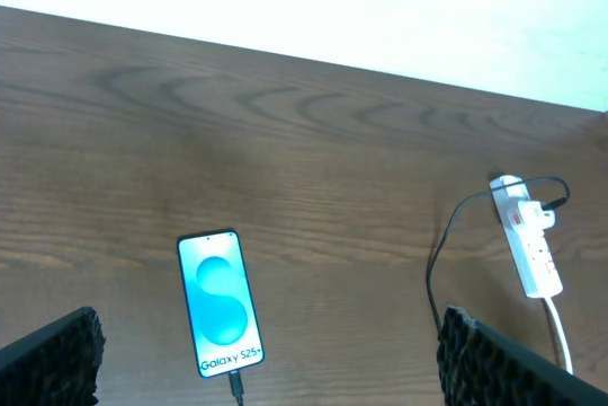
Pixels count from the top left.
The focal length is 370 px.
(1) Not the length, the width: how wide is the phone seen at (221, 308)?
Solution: 7.3 cm
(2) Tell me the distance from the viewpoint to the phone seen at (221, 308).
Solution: 42.3 cm
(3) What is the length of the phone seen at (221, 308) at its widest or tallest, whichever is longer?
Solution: 15.9 cm
